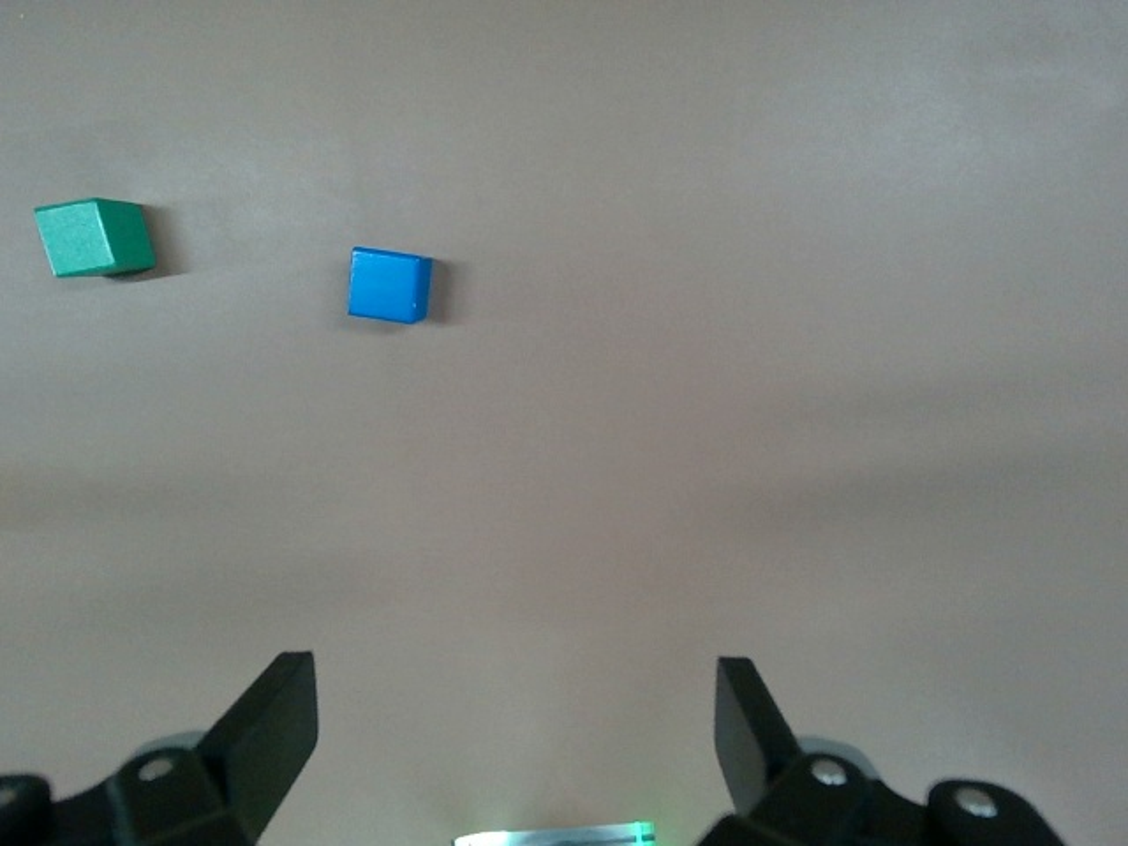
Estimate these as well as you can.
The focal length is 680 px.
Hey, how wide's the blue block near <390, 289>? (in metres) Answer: 0.055
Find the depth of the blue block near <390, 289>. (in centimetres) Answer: 49.6
